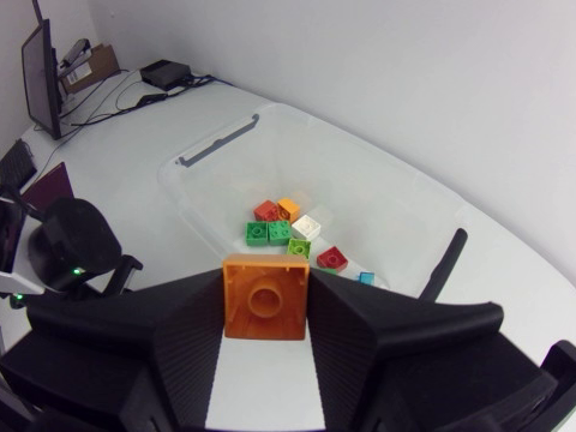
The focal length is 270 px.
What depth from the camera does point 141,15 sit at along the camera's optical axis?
2.954 ft

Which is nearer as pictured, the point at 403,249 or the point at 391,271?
the point at 403,249

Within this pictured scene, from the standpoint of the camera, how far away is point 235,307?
0.09 m

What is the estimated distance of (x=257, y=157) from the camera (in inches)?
14.49

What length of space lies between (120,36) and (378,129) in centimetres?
172.9

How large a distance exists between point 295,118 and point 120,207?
1.290 ft

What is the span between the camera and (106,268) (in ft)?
0.54

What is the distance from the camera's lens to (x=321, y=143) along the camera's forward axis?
1.040 ft

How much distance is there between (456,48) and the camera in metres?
0.31

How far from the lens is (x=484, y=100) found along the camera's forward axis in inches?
12.90

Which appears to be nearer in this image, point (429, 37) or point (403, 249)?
point (403, 249)

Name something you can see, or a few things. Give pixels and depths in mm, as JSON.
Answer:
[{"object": "container", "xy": [377, 162], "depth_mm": 274}, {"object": "orange brick", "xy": [265, 298], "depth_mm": 92}]

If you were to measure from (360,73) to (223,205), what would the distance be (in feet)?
1.22

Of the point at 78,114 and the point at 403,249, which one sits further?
the point at 78,114

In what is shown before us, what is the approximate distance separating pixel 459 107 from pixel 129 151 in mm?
731

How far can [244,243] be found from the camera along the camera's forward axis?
1.357 ft

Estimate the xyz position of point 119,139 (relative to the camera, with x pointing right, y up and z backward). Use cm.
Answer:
(-46.9, 21.0, -63.6)

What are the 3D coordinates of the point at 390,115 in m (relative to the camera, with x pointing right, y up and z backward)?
(0.207, 0.196, -0.492)
